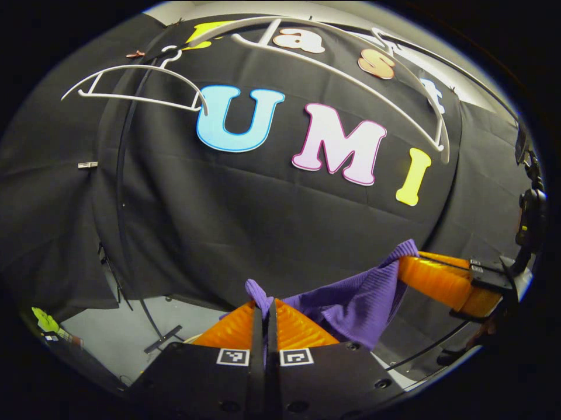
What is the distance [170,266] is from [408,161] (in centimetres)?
118.3

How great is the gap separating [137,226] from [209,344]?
806 millimetres

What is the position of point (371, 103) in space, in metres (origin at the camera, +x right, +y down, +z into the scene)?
(0.376, -0.483, 0.570)

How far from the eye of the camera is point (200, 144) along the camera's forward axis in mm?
561

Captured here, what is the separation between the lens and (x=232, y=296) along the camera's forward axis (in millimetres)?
837

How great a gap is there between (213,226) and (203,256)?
0.179 metres

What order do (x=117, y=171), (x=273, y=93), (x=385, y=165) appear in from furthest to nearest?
(x=385, y=165) > (x=273, y=93) > (x=117, y=171)

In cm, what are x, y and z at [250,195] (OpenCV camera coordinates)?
(-10.6, -6.0, 65.6)

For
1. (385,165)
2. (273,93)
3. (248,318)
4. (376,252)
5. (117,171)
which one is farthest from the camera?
(376,252)

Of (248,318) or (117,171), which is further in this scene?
(117,171)

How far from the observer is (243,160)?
60.4 cm

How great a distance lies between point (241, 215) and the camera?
685 millimetres

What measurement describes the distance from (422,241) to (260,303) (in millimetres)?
944

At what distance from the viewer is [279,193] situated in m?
0.663

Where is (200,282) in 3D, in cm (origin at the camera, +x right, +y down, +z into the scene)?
(-39.0, 40.9, 79.6)

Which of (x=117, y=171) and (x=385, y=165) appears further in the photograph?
(x=385, y=165)

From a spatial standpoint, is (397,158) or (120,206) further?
(397,158)

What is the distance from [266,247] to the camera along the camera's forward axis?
2.437 feet

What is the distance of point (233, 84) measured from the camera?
522mm

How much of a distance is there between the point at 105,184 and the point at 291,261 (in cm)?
89.1

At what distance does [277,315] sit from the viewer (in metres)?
0.106

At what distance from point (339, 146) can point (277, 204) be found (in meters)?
0.333

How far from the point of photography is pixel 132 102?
0.227m
